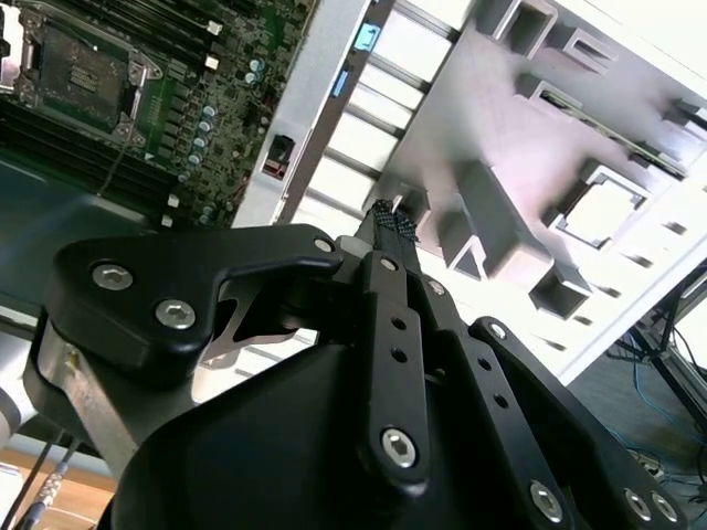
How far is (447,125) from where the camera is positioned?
0.342 m

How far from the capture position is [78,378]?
2.90 inches

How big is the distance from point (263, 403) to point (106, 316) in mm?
28

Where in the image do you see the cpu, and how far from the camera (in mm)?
(604, 211), 356 mm

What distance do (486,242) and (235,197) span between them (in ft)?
0.670

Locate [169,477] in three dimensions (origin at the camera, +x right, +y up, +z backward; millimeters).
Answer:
(-22, -26, -53)

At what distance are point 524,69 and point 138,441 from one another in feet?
1.121

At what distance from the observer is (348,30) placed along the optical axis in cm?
16.3

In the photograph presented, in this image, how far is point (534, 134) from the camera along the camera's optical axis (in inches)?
13.45

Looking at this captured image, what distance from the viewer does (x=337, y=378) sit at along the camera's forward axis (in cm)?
8.1

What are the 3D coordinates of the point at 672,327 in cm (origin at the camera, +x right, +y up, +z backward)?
(81.3, -16.4, -110.0)

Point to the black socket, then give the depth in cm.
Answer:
(83, 77), 31.6 cm

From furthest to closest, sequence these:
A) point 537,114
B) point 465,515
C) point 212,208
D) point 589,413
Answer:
point 212,208 → point 537,114 → point 589,413 → point 465,515

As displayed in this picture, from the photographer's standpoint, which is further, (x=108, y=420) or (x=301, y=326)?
(x=301, y=326)

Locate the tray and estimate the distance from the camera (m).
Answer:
(519, 123), 0.338 m

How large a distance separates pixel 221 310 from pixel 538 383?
74 mm

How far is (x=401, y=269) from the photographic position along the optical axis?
0.122 metres

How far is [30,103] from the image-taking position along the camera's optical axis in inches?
12.78

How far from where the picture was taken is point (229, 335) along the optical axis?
9.8cm

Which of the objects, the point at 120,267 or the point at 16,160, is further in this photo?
the point at 16,160
